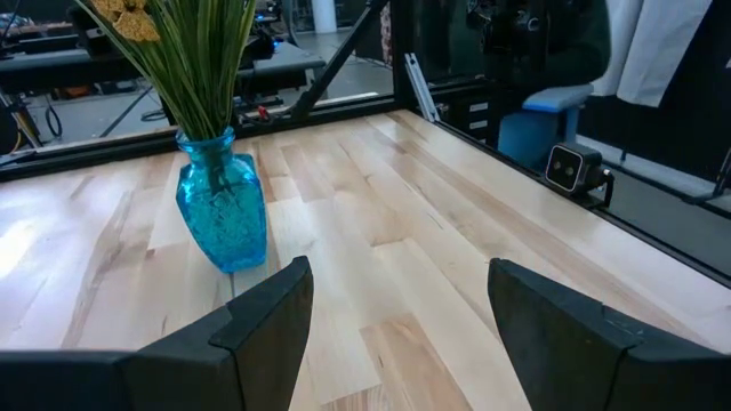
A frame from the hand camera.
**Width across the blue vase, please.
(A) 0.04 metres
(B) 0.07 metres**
B

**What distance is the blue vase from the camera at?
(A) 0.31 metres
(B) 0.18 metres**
A

